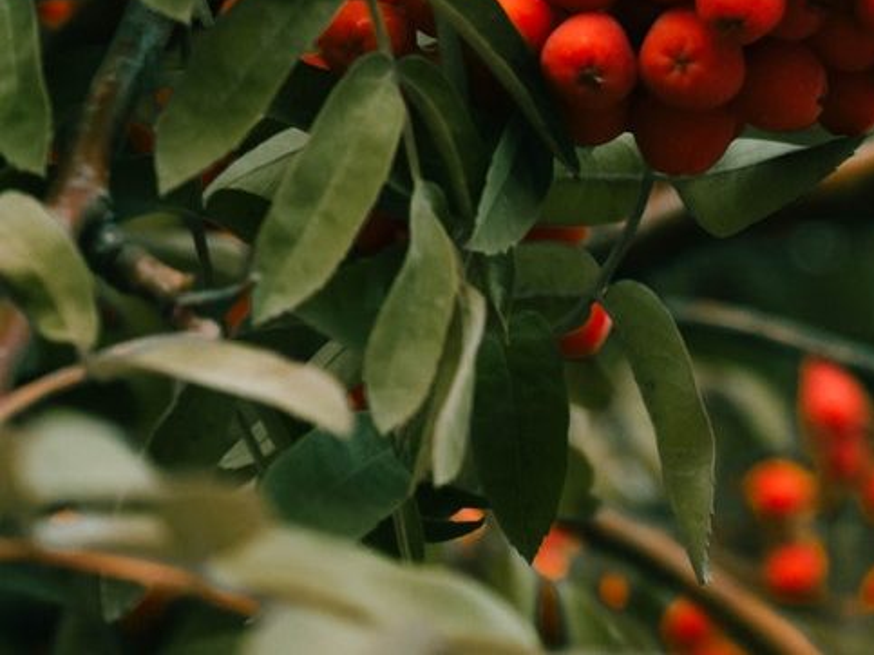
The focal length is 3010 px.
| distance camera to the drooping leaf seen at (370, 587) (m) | 0.23 |
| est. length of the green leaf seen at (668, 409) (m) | 0.03 |
